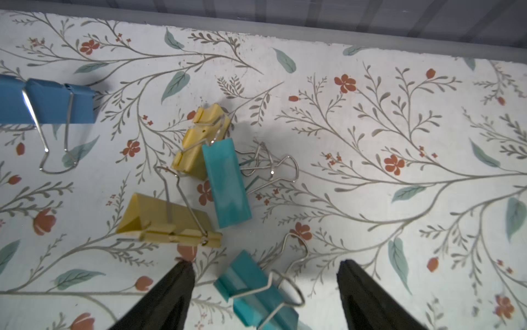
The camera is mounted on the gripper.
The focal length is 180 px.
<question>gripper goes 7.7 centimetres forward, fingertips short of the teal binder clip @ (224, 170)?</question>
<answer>No</answer>
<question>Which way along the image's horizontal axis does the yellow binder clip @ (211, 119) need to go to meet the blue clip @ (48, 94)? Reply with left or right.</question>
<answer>Left</answer>
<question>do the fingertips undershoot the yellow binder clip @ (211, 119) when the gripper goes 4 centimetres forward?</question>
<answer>Yes</answer>
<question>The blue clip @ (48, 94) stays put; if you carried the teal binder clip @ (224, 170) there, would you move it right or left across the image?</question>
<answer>Left</answer>
